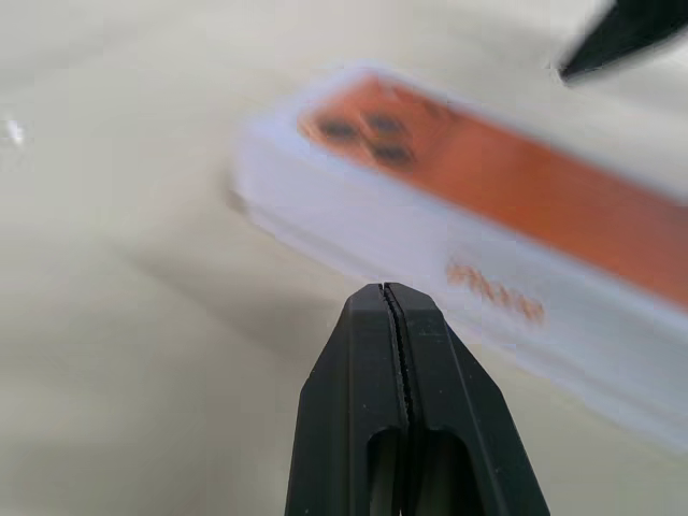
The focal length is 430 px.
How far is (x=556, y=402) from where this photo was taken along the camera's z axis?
0.405ft

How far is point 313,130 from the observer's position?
0.132 meters

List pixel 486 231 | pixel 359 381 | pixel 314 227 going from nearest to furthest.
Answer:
pixel 359 381, pixel 486 231, pixel 314 227

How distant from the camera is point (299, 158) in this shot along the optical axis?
12.4cm

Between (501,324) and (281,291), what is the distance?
6.7cm

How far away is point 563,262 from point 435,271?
34 mm

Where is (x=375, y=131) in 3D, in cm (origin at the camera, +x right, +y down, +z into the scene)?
(1.0, -4.2, 13.8)

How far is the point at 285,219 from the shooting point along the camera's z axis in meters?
0.143

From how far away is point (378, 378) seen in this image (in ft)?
0.206

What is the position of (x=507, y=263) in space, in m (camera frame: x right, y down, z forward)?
(0.043, 0.001, 0.110)

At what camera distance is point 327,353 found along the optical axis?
72 mm

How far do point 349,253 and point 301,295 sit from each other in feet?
0.068

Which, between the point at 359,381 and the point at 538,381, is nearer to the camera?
the point at 359,381

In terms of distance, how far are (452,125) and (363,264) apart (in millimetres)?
61

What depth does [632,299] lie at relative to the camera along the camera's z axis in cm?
10.3

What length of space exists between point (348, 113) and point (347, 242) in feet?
0.147

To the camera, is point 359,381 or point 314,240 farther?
point 314,240

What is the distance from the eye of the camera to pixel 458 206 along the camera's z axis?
11.5cm

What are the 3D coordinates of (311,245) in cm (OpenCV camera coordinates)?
(-1.1, -0.5, 14.5)

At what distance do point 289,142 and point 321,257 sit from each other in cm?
4.0

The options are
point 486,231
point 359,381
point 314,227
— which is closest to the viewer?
point 359,381

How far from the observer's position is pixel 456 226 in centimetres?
11.2
